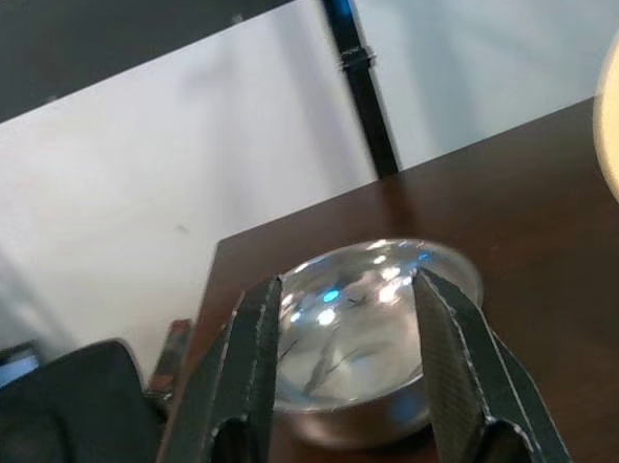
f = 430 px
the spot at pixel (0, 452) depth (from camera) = 848 mm
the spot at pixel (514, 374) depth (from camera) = 72 mm
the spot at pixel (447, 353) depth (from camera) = 83 mm
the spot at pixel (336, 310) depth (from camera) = 328 mm
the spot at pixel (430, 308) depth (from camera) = 94 mm
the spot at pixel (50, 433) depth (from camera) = 838 mm
